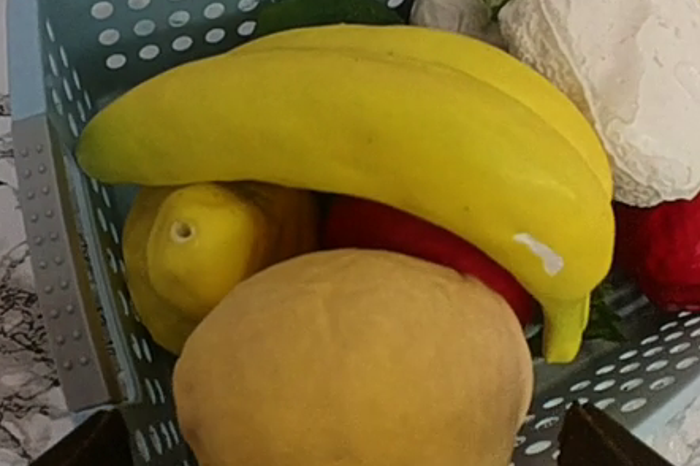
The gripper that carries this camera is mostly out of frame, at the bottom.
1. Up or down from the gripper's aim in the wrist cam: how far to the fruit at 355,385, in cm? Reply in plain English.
1.7 cm up in the wrist view.
